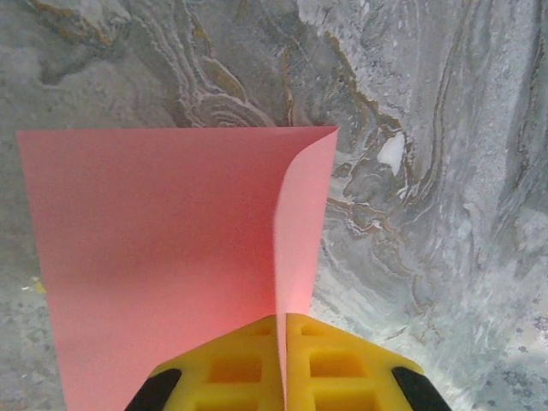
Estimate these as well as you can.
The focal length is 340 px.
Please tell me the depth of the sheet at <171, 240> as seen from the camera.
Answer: 0.098 m from the camera.
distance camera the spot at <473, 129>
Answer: Roughly 0.201 m.
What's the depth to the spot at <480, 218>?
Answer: I'd say 0.264 m.
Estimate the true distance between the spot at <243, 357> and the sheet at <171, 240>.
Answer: ~0.042 m
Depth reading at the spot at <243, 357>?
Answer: It's about 0.071 m away.
